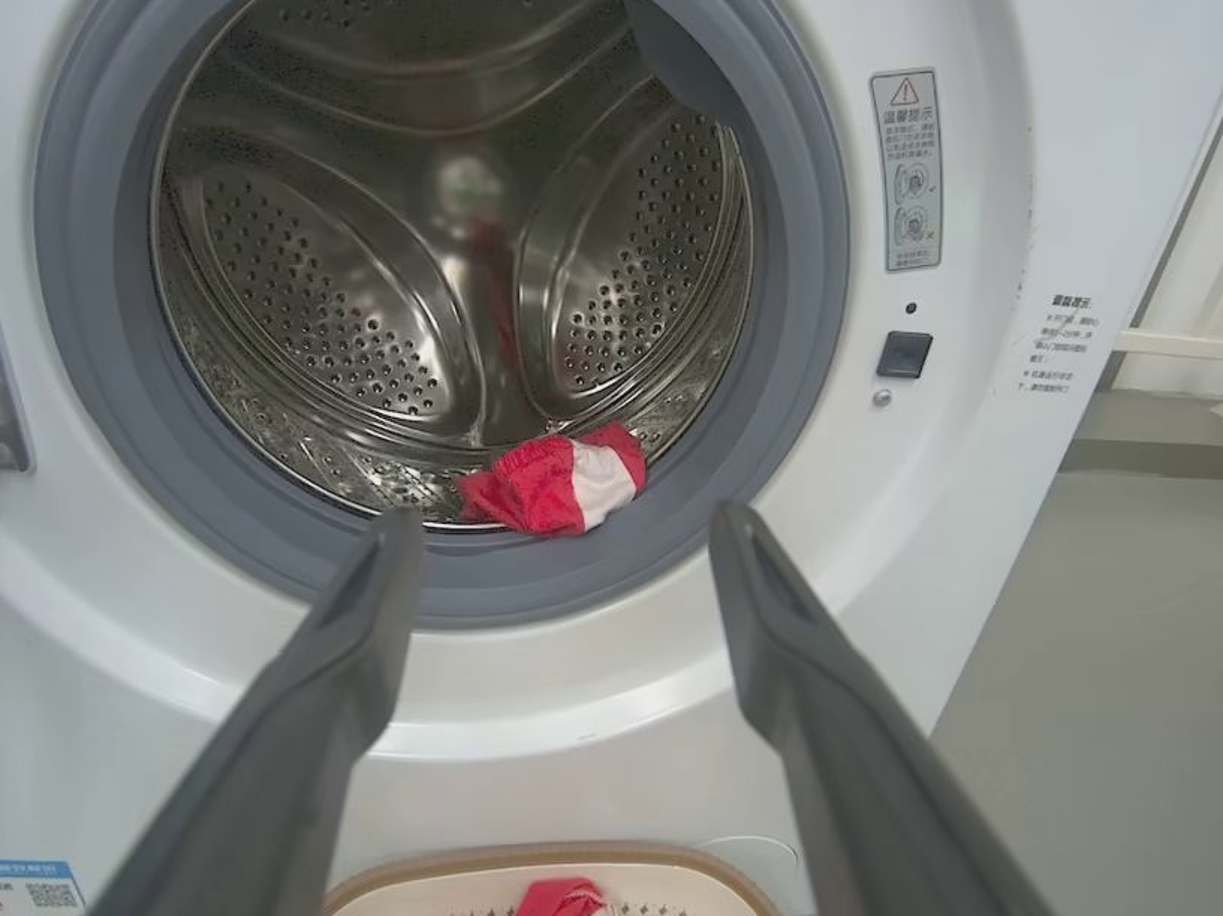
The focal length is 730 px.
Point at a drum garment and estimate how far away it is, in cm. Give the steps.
Location: (553, 481)
Endpoints: (464, 505), (647, 468)
Size in the image = sqrt((647 - 464)^2 + (505 - 468)^2) = 187 px
Actual size ≈ 11.6 cm
Distance from the camera = focal length * actual size / size in the image = 730 * 11.6 / 187 = 45.3 cm
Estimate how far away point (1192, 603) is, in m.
1.029
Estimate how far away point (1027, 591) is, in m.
1.019
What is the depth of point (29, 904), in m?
0.441
